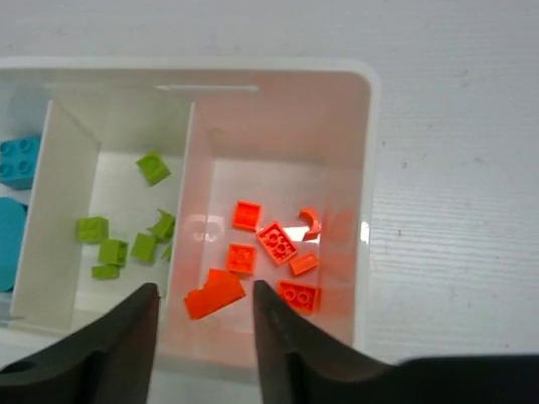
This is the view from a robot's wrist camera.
If only the right half of the picture were kept, would the green lego at <155, 171> be cropped out?
Answer: yes
On a mirror-reversed display of this view, which side of the green lego at <155, 171> would the small orange lego at <305, 261> show up on, left or right?
Answer: left
